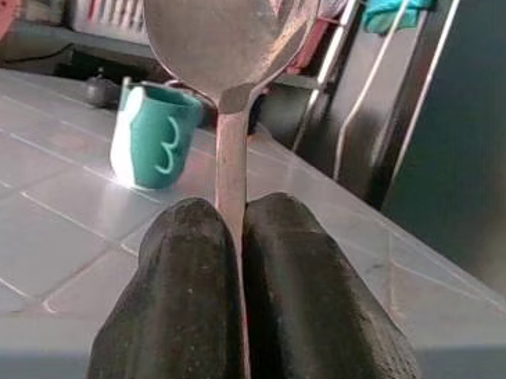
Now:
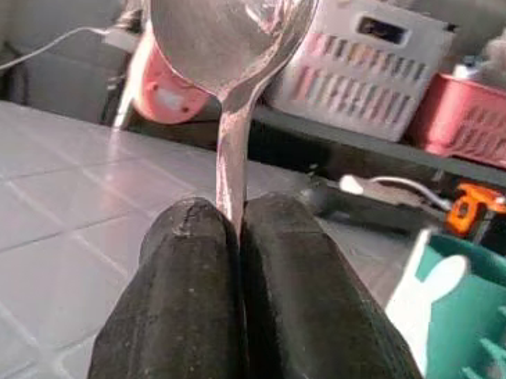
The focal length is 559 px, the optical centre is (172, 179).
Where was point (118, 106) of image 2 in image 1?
out of view
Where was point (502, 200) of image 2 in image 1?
hidden
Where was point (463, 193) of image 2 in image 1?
hidden
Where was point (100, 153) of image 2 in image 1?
out of view
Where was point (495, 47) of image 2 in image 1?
out of view
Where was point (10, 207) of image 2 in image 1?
out of view
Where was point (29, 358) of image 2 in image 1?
out of view
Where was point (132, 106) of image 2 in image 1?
out of view
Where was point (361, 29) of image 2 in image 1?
out of view
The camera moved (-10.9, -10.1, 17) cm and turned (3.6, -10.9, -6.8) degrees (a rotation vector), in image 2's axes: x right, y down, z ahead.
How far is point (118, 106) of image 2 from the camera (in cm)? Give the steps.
Same point in image 1: out of view, so can't triangulate
Estimated depth ≈ 84.8 cm
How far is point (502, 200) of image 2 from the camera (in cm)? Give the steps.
Same point in image 1: hidden, so can't triangulate
Estimated depth ≈ 67.9 cm
